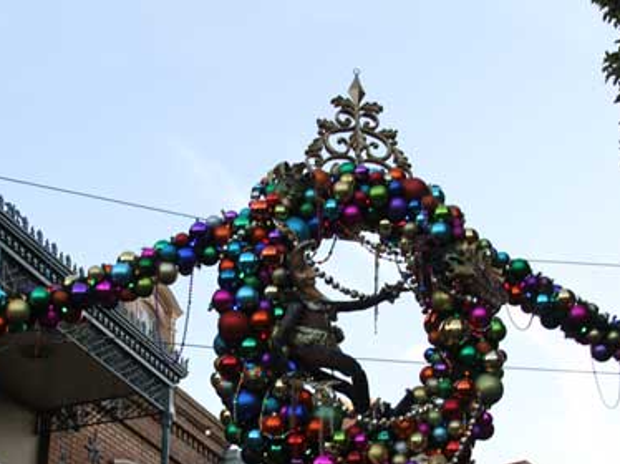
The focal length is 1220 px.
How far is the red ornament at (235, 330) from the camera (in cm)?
551.6
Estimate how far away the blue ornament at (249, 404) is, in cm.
548.8
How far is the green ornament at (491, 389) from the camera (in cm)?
562.5
